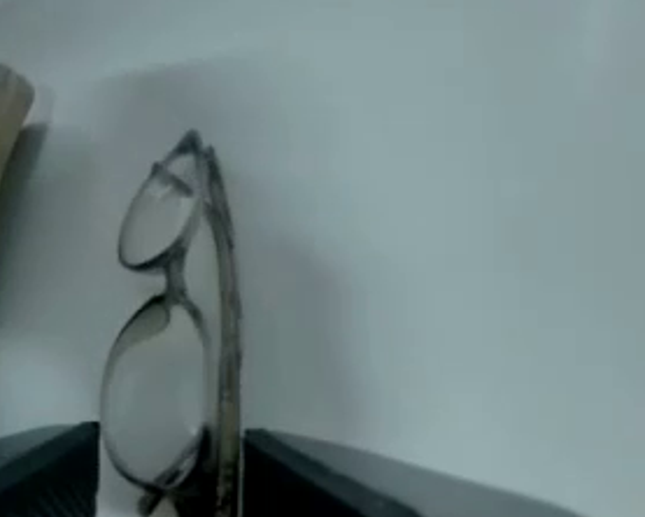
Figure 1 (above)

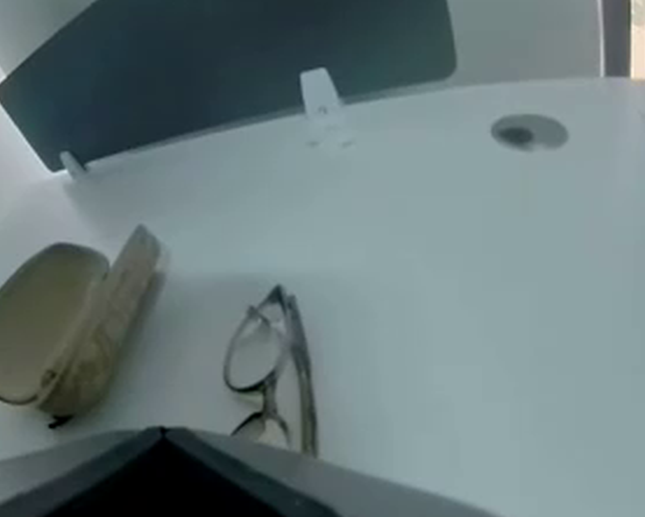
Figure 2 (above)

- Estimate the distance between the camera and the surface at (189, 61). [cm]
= 40.7
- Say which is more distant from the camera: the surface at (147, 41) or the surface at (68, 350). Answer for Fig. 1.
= surface at (147, 41)
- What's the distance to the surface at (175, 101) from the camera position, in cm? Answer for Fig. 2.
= 45.5
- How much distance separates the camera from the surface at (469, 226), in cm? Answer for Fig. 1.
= 14.1
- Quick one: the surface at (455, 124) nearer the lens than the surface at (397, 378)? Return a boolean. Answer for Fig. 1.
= false
